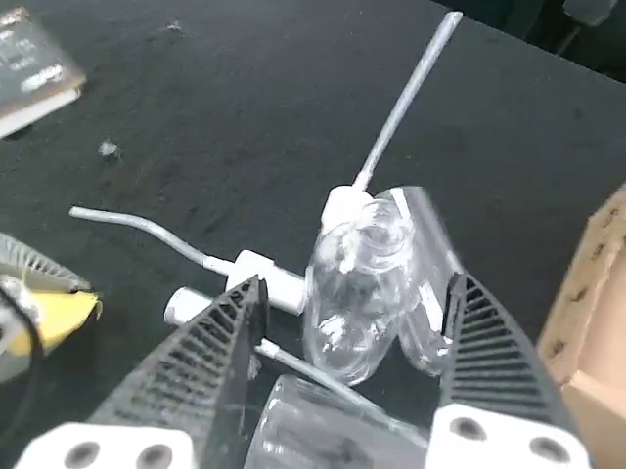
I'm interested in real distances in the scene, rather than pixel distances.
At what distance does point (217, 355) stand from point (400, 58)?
33.6cm

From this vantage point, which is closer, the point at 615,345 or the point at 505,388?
the point at 505,388

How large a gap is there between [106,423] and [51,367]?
0.520 ft

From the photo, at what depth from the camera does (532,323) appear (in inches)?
9.61

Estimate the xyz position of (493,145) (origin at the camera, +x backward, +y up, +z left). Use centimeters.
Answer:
(-32.2, 6.1, -13.5)

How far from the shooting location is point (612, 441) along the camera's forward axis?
0.169 meters

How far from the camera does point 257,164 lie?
29.4 cm

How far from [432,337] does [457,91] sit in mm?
227

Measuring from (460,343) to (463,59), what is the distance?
0.339 meters

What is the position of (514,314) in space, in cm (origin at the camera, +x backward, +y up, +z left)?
(-24.7, -4.7, -11.4)

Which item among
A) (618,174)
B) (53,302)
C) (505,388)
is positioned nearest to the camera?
(505,388)

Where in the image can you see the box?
[587, 341]

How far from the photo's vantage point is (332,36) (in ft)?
1.255

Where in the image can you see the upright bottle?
(352,303)

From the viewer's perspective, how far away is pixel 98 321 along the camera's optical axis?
0.745 ft

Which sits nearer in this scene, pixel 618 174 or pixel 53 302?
pixel 53 302

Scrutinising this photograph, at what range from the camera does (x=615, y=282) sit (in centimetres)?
25.1

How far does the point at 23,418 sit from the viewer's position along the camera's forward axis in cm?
20.0

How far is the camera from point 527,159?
1.038ft
